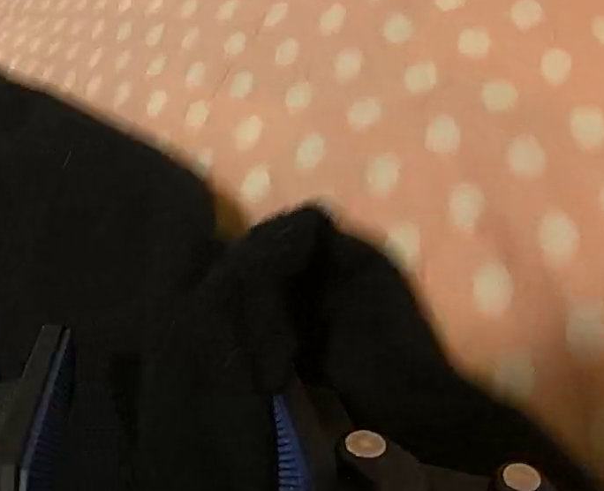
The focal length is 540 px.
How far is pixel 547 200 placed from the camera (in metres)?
0.112

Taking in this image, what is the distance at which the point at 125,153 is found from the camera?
16.7 centimetres

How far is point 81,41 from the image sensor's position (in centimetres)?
24.5

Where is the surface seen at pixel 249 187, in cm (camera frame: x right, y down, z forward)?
(-1.5, -1.6, 15.4)

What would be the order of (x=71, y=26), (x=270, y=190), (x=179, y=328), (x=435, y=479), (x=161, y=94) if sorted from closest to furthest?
(x=435, y=479), (x=179, y=328), (x=270, y=190), (x=161, y=94), (x=71, y=26)

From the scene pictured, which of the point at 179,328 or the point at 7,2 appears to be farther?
the point at 7,2

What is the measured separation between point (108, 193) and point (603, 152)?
0.464 feet

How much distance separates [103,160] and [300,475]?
5.06 inches

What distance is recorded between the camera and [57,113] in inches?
7.58

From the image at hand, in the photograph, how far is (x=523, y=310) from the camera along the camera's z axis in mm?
107

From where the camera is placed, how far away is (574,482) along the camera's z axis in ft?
0.294

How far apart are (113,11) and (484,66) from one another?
0.192 metres

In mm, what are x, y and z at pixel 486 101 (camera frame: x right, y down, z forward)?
(48, -34, 127)

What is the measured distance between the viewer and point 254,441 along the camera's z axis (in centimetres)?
10.8

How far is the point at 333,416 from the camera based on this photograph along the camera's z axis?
0.302 feet

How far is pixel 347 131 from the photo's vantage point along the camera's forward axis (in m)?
0.144

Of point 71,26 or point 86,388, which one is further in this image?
point 71,26

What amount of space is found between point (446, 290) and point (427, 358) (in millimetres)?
16

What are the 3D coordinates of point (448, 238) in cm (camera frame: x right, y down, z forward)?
(3.3, -0.1, 12.1)

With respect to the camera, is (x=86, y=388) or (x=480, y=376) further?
(x=86, y=388)

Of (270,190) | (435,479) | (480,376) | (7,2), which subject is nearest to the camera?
(435,479)

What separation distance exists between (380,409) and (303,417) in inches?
0.95
